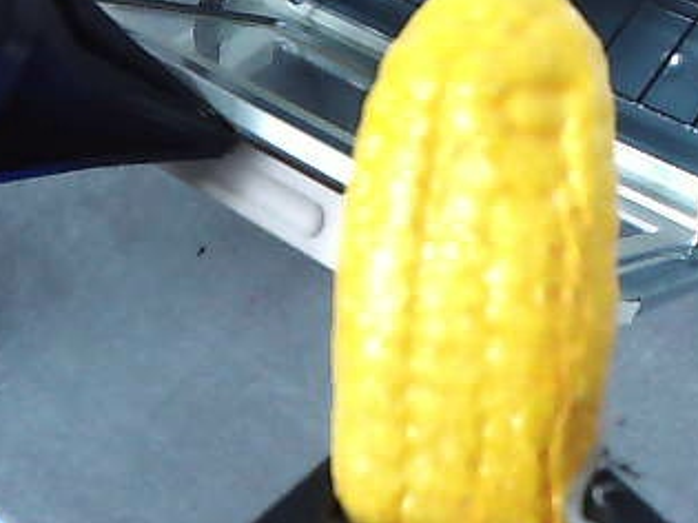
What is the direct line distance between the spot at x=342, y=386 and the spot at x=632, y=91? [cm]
The distance is about 38.2 centimeters.
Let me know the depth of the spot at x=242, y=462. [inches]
17.7 inches from the camera.
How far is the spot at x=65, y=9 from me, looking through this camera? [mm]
The depth is 334 millimeters.
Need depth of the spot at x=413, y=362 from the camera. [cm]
Somewhere near 11.0 centimeters.
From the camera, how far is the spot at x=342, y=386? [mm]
115 millimeters from the camera.
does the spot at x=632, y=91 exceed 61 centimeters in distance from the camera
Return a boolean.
false
